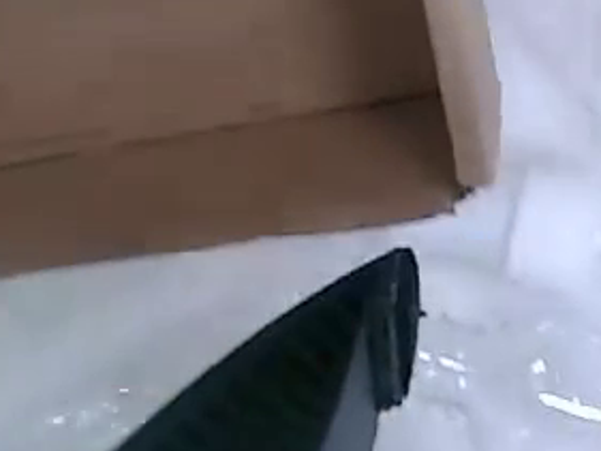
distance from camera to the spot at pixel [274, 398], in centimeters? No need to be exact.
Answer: 11cm
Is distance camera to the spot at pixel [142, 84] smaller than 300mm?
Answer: yes
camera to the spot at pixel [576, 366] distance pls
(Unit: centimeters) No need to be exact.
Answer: 21cm
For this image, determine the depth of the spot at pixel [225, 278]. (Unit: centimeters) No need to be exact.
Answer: 22cm
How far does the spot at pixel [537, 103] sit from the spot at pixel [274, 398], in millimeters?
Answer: 101mm
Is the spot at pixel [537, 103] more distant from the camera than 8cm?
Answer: yes
